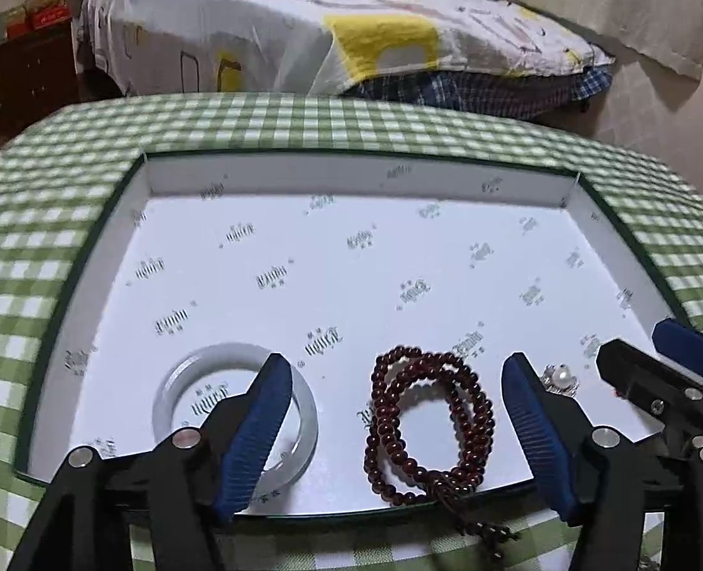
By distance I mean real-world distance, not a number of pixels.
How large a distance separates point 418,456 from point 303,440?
0.153 ft

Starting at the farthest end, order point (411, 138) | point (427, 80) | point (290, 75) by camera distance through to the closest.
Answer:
1. point (427, 80)
2. point (290, 75)
3. point (411, 138)

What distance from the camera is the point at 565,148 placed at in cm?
41.8

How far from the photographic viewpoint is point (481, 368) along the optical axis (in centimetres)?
17.8

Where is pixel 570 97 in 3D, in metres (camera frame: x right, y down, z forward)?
(0.754, -0.661, 1.096)

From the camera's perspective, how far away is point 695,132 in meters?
1.019

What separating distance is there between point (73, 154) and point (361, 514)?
0.410m

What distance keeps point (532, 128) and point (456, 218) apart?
0.306m

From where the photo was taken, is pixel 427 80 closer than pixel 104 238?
No

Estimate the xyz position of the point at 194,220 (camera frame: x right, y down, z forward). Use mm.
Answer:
(-100, -39, 231)

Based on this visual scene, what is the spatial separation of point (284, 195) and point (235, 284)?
8.2 cm

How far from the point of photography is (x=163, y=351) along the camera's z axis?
0.553 feet

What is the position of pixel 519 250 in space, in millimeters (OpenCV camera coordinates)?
(110, -22, 240)

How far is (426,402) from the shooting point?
0.538ft

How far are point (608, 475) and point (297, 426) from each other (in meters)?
0.120

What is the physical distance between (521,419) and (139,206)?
0.795 feet

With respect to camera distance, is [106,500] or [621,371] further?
[621,371]

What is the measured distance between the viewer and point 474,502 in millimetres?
134

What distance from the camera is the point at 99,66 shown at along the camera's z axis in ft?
4.108

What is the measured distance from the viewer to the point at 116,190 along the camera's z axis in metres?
0.195

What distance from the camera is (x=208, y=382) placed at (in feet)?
0.527

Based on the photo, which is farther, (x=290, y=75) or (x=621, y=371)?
(x=290, y=75)

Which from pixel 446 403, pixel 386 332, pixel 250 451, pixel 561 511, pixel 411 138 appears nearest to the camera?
pixel 561 511
